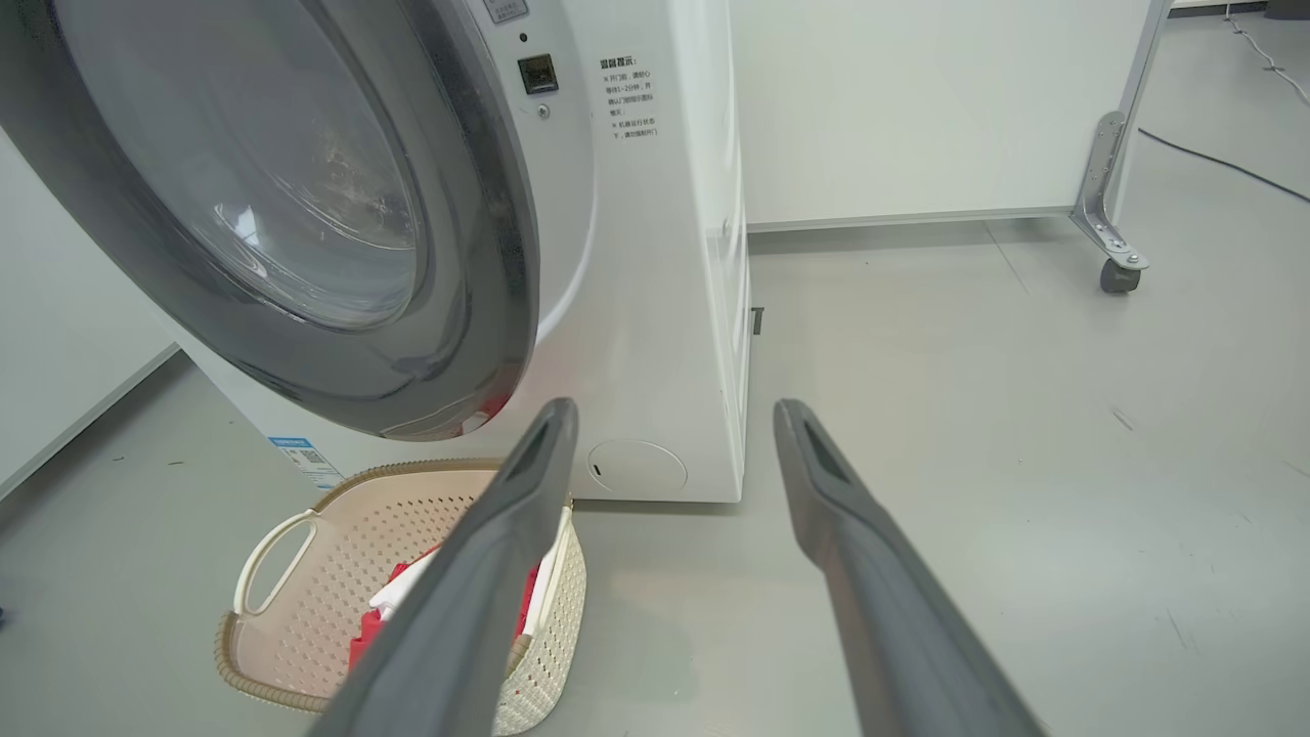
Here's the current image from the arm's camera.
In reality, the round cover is 10.8 centimetres wide.
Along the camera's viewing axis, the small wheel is 73.9 centimetres out.
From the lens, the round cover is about 53.9 centimetres away.
